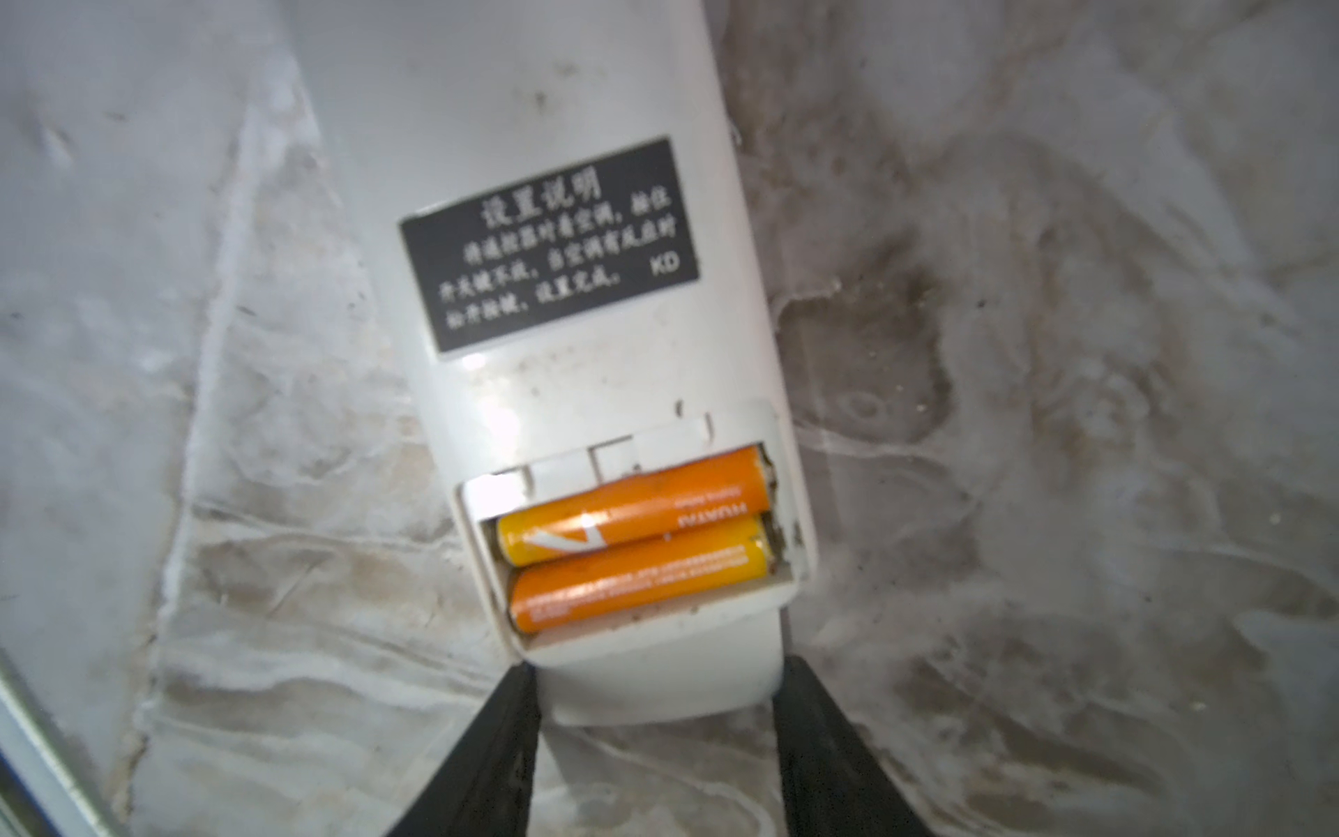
Q: Determine the length of the black label.
A: 0.037 m.
Q: How far away does the black label sit from the point where this was shot?
A: 0.062 m.
